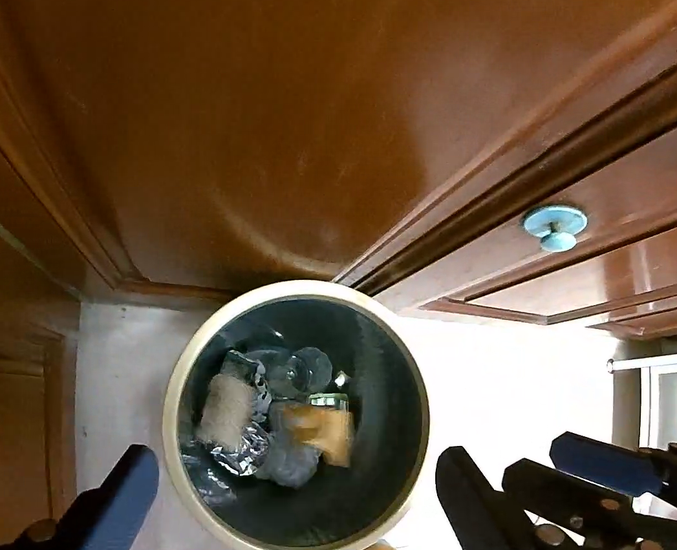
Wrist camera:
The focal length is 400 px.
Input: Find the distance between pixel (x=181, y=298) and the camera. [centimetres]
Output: approx. 43.2cm
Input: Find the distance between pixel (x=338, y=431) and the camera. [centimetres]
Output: approx. 41.5cm
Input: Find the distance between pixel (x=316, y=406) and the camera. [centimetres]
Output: approx. 43.1cm
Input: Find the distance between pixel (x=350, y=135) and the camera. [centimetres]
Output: approx. 16.4cm
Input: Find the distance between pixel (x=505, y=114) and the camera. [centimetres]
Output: approx. 14.0cm
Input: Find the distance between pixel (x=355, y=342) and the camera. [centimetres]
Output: approx. 39.4cm
